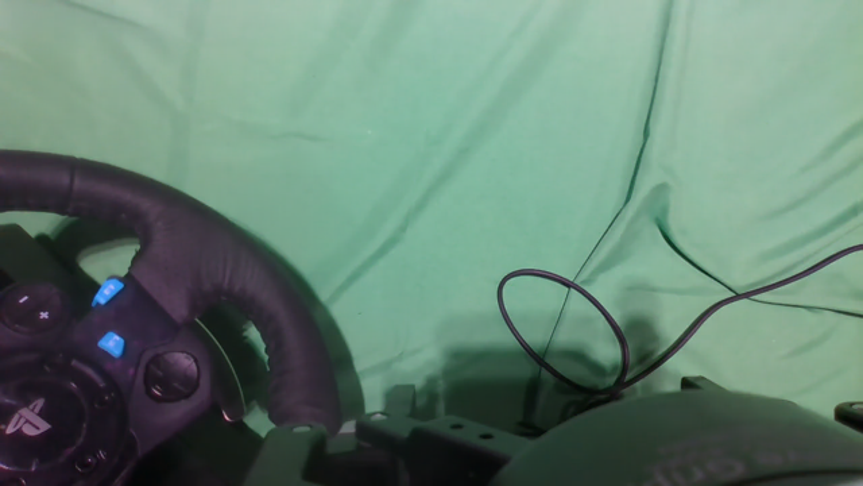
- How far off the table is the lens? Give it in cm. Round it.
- The camera is at 42 centimetres.
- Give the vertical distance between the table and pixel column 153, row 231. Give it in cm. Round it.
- It's 10 centimetres up.
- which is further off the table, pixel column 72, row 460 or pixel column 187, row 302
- Pixel column 72, row 460 is higher.
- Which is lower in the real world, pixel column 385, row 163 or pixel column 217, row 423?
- Pixel column 385, row 163 is lower.
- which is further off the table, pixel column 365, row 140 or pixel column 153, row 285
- It's pixel column 153, row 285.
